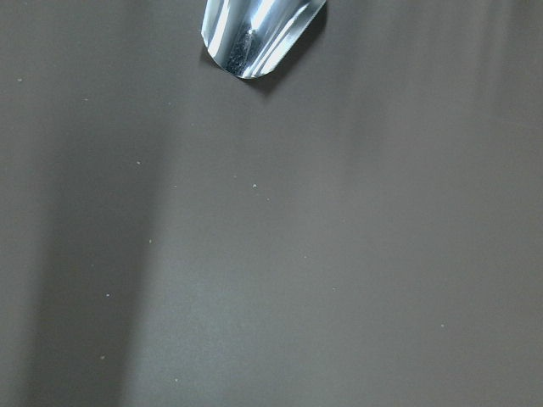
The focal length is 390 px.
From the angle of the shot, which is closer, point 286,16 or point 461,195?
point 286,16

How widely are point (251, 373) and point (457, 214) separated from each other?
24.2 centimetres

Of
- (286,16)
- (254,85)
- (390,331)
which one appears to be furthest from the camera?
(390,331)

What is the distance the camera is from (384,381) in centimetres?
36.9

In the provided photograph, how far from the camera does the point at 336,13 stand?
350 millimetres

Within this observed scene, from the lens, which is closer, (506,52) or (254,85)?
(254,85)

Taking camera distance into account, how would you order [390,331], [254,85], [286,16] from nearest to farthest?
1. [286,16]
2. [254,85]
3. [390,331]

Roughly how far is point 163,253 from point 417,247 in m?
0.233

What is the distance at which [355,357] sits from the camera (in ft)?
1.199

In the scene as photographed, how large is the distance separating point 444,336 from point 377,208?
0.140 m

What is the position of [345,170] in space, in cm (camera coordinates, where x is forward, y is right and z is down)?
(35.7, 6.7, -2.9)

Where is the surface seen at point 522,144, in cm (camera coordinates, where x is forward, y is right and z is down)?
(37.3, 23.8, -5.5)

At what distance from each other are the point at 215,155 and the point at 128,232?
10.0cm

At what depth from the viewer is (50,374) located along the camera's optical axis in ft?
1.105

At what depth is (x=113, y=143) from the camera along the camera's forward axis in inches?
13.17

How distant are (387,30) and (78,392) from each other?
421 mm

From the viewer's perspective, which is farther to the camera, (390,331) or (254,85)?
(390,331)

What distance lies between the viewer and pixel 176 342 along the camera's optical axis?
0.347 meters

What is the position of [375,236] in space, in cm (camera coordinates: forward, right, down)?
(36.3, 9.5, 3.1)

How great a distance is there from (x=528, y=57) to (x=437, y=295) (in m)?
0.242

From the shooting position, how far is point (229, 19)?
32.0cm

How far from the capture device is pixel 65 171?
0.332 m

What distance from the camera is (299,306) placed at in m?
0.358
